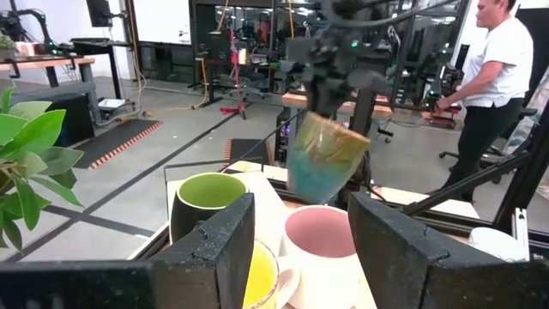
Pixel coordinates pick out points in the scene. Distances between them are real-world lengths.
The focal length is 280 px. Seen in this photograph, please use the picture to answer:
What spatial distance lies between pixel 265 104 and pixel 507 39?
409.5 cm

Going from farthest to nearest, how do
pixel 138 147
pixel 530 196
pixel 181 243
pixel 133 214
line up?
pixel 138 147, pixel 133 214, pixel 530 196, pixel 181 243

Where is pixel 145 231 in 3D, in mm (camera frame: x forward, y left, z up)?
(2056, 981, -559)

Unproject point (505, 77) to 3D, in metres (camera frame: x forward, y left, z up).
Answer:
(1.824, -1.520, 0.522)

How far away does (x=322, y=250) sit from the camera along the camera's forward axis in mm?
355

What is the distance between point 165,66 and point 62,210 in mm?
4180

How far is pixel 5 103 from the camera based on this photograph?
0.178 meters

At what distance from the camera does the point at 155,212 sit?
2.280m

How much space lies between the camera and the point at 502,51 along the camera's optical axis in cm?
175.8

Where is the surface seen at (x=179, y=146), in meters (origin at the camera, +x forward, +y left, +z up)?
(3.528, 1.238, 0.126)

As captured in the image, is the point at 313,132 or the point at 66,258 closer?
the point at 313,132

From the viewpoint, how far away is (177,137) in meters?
3.791

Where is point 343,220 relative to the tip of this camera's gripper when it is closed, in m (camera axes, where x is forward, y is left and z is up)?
(0.241, -0.074, -0.062)

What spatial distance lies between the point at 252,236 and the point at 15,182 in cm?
16.9

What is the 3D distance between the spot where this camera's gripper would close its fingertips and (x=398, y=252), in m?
0.045

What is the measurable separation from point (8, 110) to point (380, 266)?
0.757ft

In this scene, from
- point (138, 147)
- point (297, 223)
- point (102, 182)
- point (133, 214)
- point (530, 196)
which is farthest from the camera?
point (138, 147)

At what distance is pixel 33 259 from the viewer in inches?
68.44

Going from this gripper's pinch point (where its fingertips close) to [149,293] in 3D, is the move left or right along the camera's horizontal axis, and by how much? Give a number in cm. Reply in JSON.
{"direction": "left", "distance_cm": 2.7}

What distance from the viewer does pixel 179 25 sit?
5143 millimetres

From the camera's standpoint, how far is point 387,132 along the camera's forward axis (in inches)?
163.65

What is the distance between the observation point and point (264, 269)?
0.797 ft

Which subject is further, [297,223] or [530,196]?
[530,196]

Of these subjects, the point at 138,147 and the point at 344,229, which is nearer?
the point at 344,229

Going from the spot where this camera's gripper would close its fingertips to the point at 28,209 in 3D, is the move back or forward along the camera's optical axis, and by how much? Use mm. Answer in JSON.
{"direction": "forward", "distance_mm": 65}

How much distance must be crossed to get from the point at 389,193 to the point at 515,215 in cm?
31.1

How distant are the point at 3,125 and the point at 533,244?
0.934 meters
